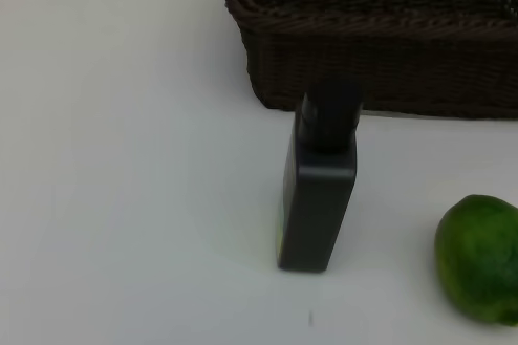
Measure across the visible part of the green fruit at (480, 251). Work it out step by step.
True size ~ 8.1 cm
Endpoints: (480, 195), (480, 322)
Apparent size = 322 - 195 = 127 px
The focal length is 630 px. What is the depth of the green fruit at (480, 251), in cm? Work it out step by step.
Distance = focal length * true size / apparent size = 630 * 8.1 / 127 = 40.2 cm
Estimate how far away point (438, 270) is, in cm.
41.4
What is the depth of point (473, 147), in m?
0.51
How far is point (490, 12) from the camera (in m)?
0.58
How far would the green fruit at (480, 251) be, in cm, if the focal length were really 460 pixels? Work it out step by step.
Distance = focal length * true size / apparent size = 460 * 8.1 / 127 = 29.3 cm
